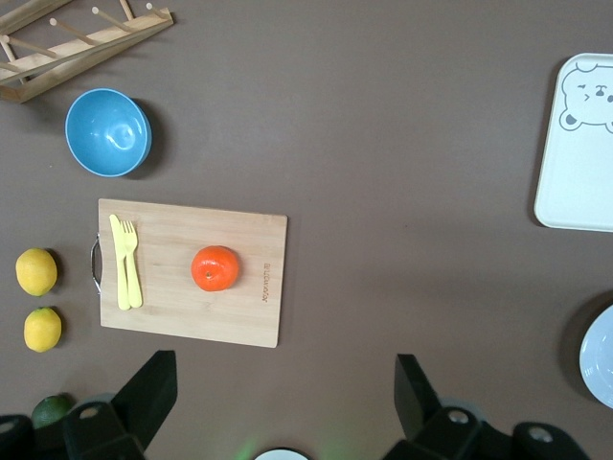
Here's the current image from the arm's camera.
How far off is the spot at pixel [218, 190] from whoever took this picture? 63.4 cm.
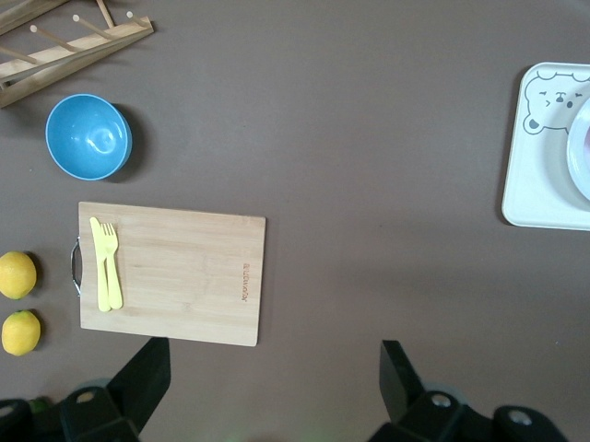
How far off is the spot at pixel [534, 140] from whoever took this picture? 59.3 cm.
